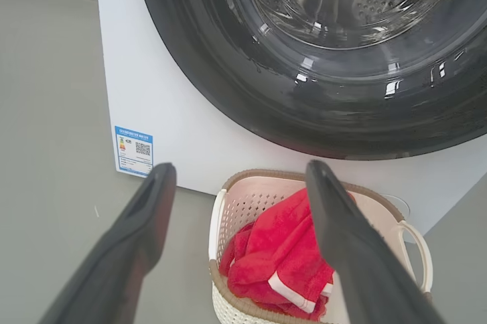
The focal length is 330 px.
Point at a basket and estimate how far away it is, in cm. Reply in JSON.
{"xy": [256, 189], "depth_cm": 54.7}
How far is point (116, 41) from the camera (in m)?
0.459
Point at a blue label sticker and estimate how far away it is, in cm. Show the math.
Location: (134, 142)
Opposite edges: (117, 151), (152, 150)
Span in the image = √((152 - 117)² + (151 - 150)²) = 35 px
Physical span ≈ 6.8 cm
Distance from the camera = focal length × physical span / span in the image = 330 × 6.8 / 35 = 64.1 cm
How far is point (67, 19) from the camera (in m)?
0.959
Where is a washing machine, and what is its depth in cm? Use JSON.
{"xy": [295, 17], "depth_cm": 44.9}
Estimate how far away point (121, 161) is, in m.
0.615
